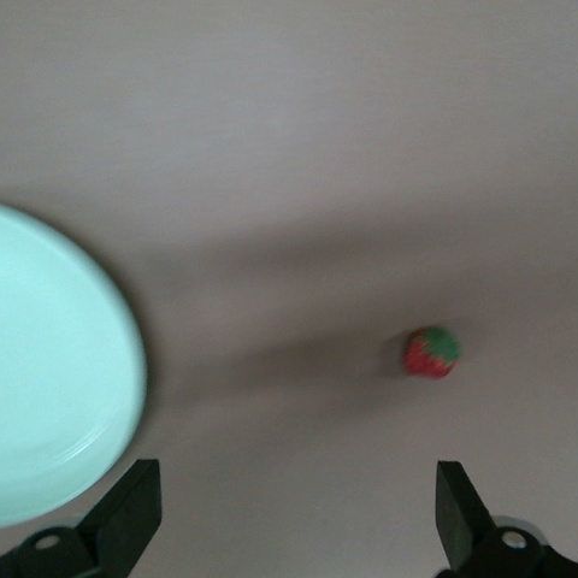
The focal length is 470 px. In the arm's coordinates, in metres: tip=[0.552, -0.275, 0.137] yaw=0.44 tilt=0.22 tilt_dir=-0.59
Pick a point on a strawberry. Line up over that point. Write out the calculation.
Strawberry: at (430, 355)
Spot straight below the gripper: (286, 330)
Offset right in the image ≈ 0.088 m
Offset up in the image ≈ -0.014 m
Image right, in the arm's axes = (cos(yaw), sin(yaw)) = (cos(0.44), sin(0.44)) = (0.905, 0.426)
Image up, in the arm's axes = (-sin(yaw), cos(yaw)) = (-0.426, 0.905)
Move = offset right * image right + offset up * image up = 0.088 * (0.905, 0.426) + (-0.014) * (-0.426, 0.905) = (0.086, 0.025) m
Target = tip + move = (0.552, -0.275) + (0.086, 0.025) = (0.638, -0.250) m
Length of the move = sqrt(0.086^2 + 0.025^2) = 0.090 m
Lined up before moving (within 0.02 m)? 0.090 >= 0.02, so no
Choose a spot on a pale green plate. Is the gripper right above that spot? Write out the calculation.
Pale green plate: at (42, 361)
Spot straight below the gripper: (286, 330)
Offset right in the image ≈ -0.149 m
Offset up in the image ≈ -0.008 m
Image right, in the arm's axes = (cos(yaw), sin(yaw)) = (cos(0.44), sin(0.44)) = (0.905, 0.426)
Image up, in the arm's axes = (-sin(yaw), cos(yaw)) = (-0.426, 0.905)
Move = offset right * image right + offset up * image up = -0.149 * (0.905, 0.426) + (-0.008) * (-0.426, 0.905) = (-0.131, -0.071) m
Target = tip + move = (0.552, -0.275) + (-0.131, -0.071) = (0.421, -0.346) m
Length of the move = sqrt((-0.131)^2 + (-0.071)^2) = 0.149 m
Lined up (within 0.02 m)? 0.149 >= 0.02, so no
